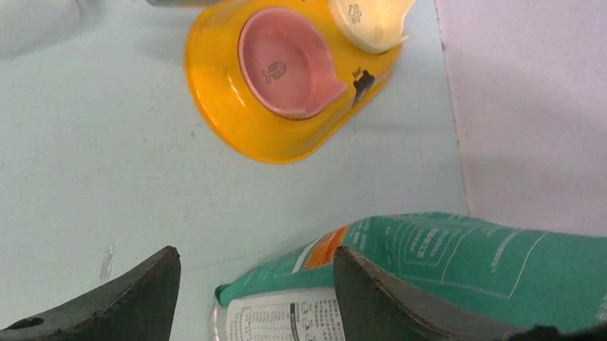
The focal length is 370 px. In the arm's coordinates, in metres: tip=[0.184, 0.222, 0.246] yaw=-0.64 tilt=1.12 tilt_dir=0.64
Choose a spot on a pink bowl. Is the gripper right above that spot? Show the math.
Pink bowl: pixel (284, 56)
Spot straight below the gripper: (131, 261)
Error right in the image ≈ 0.165 m
Error up in the image ≈ 0.245 m
Image right, in the arm's axes = (cos(yaw), sin(yaw)) = (cos(-0.64), sin(-0.64)) = (0.802, -0.597)
Image up, in the arm's axes = (-sin(yaw), cos(yaw)) = (0.597, 0.802)
Move = error right × image right + error up × image up = 0.165 × (0.802, -0.597) + 0.245 × (0.597, 0.802) = (0.279, 0.098) m
New position = tip + move = (0.184, 0.222) + (0.279, 0.098) = (0.463, 0.320) m
Distance to move = √(0.279² + 0.098²) = 0.296 m
Lined up (within 0.02 m)? 0.296 ≥ 0.02, so no
